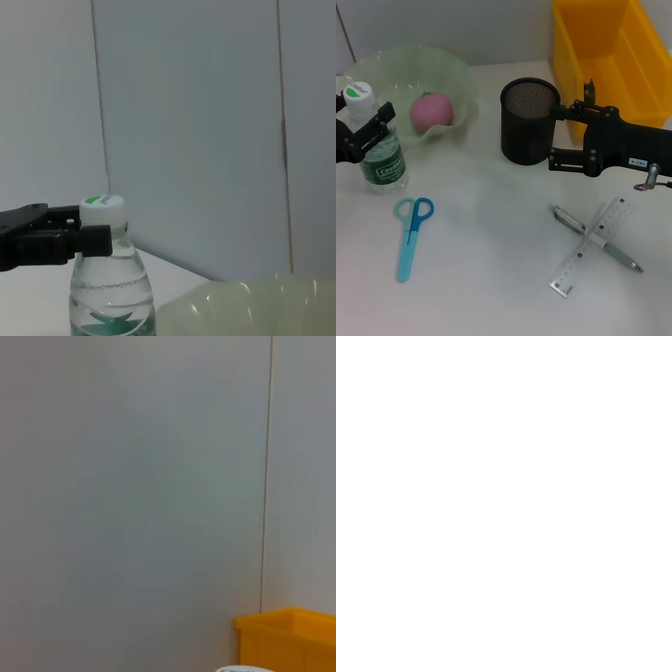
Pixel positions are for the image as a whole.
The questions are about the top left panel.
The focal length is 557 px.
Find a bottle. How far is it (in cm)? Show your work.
Position in the image: (109, 296)
Edges: (70, 280), (148, 276)
Apparent size = √((148 - 70)² + (280 - 276)²) = 78 px
Physical size ≈ 5.4 cm
Distance from the camera = focal length × physical size / apparent size = 557 × 5.4 / 78 = 38.6 cm
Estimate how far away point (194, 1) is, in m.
0.649
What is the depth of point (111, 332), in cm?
36.1
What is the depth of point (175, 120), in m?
0.716
